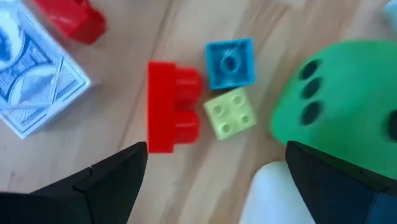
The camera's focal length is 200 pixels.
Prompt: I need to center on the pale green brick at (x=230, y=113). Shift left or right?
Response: Right, as far as I can tell.

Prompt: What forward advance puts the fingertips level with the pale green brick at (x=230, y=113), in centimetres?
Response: I'd say 4.4 centimetres.

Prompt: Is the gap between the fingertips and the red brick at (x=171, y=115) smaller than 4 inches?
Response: yes

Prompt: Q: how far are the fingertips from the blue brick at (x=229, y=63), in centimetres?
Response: I'd put it at 6.5 centimetres.

